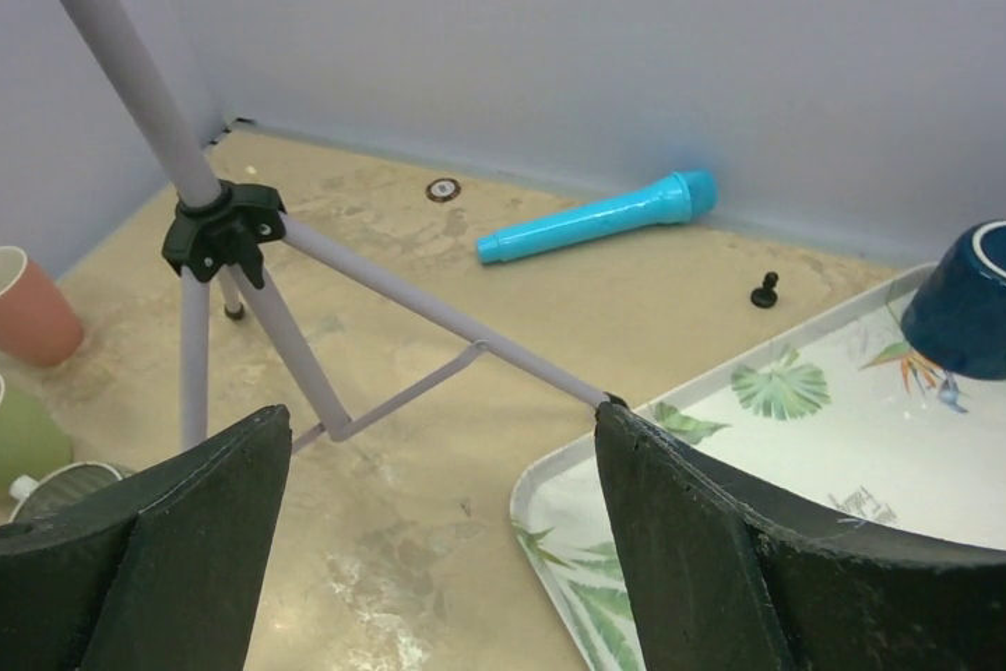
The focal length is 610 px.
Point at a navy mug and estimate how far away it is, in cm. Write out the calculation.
Pixel: (966, 311)
Endpoints: (963, 234), (963, 375)
Apparent size = 375 − 234 = 141 px
True size ≈ 10.5 cm
Distance from the camera = focal length × true size ÷ apparent size = 610 × 10.5 ÷ 141 = 45.4 cm
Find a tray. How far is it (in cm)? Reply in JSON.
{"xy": [883, 436], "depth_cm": 42.7}
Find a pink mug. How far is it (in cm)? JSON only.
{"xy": [3, 299], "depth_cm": 53.5}
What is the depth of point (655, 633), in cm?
11.0
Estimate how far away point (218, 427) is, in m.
0.532
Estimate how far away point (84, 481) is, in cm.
44.0
